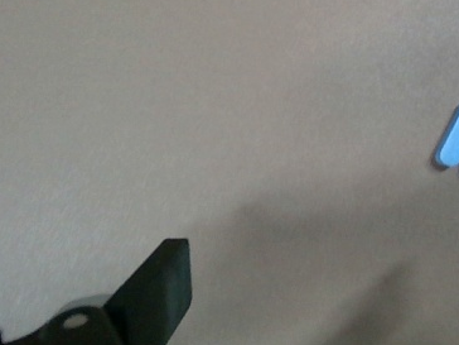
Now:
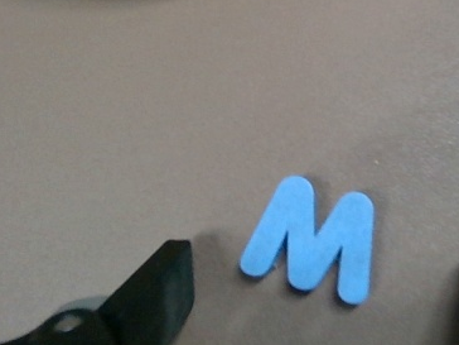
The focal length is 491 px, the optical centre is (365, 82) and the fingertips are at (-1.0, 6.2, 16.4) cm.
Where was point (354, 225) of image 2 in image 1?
out of view
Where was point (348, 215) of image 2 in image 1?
out of view
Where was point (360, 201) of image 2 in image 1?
out of view
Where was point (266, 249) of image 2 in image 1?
[458, 147]
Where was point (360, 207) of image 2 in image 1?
out of view
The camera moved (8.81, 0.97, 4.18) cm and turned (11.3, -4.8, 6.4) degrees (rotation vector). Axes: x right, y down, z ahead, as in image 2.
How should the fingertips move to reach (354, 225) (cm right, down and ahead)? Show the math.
Match in image 1: out of view, so can't triangulate
Depth by eye ≈ 14.8 cm
Right of the camera = (x - centre x) * depth / focal length = (354 - 365) * 14.8 / 491 = -0.3 cm
Down from the camera = (y - centre y) * depth / focal length = (225 - 82) * 14.8 / 491 = 4.3 cm
From the fingertips = (right, down, depth) - fingertips = (-0.3, 4.3, 14.8) - (-1.0, 6.2, 16.4) = (0.7, -1.9, -1.6) cm
Between the fingers? no
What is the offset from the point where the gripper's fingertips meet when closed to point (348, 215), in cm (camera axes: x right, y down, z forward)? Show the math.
Match in image 1: out of view, so can't triangulate
Depth by eye ≈ 14.9 cm
Right of the camera = (x - centre x) * depth / focal length = (348 - 365) * 14.9 / 491 = -0.5 cm
Down from the camera = (y - centre y) * depth / focal length = (215 - 82) * 14.9 / 491 = 4.0 cm
From the fingertips = (right, down, depth) - fingertips = (-0.5, 4.0, 14.9) - (-1.0, 6.2, 16.4) = (0.5, -2.2, -1.5) cm
Between the fingers? no
